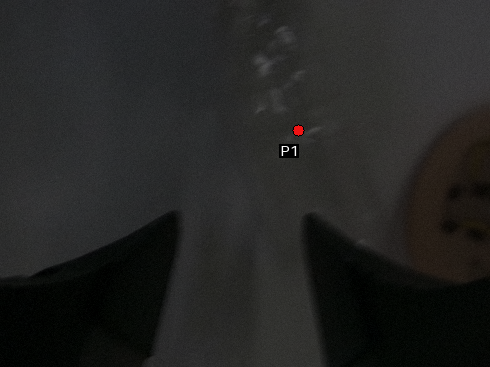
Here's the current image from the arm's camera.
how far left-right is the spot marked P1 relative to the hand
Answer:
Roughly 3.9 cm right for the spot marked P1.
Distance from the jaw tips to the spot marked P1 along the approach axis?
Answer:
It's 8.4 cm.
